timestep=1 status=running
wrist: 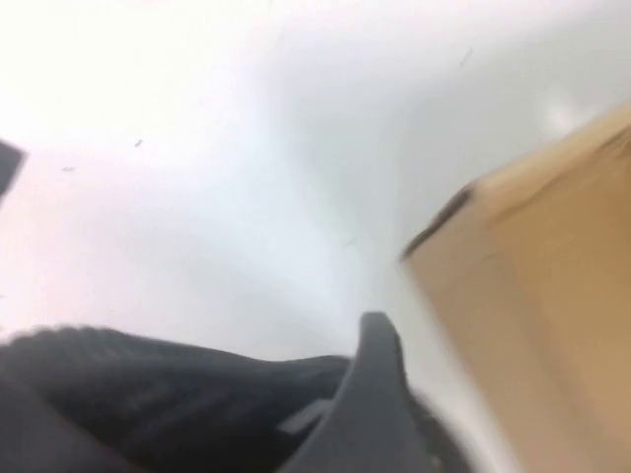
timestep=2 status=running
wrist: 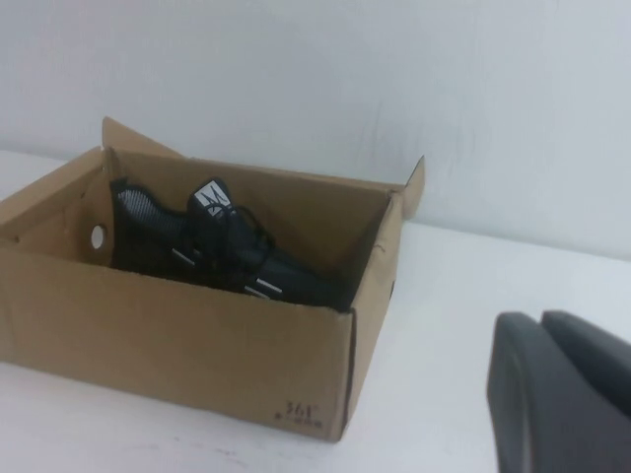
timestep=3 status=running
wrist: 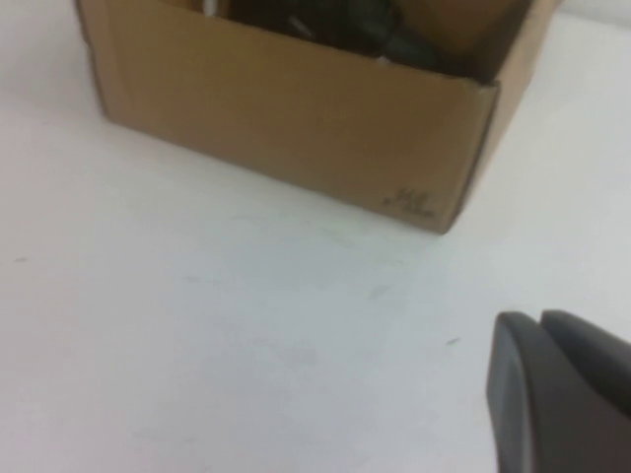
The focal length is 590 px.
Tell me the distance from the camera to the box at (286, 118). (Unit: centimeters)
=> About 42.0 cm
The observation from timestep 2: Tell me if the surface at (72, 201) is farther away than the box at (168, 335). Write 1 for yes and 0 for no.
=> 1
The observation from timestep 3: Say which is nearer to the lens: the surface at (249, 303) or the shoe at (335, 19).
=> The surface at (249, 303)
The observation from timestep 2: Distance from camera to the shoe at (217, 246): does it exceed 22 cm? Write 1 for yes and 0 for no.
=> 1
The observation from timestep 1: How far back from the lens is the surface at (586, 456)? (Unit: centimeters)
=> About 31.7 cm
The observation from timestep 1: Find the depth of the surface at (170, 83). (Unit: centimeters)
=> About 45.9 cm
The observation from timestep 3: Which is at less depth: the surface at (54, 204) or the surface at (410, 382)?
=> The surface at (410, 382)
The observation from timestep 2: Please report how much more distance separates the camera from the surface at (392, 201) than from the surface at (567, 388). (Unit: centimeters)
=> About 44.5 cm
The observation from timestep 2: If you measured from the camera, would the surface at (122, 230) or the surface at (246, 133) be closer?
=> The surface at (122, 230)
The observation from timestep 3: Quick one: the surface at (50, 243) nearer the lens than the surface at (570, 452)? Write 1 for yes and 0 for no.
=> 0
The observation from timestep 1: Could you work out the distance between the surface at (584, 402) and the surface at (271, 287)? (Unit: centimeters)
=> About 20.9 cm
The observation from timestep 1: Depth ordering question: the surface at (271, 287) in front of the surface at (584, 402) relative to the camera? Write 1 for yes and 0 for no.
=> 0
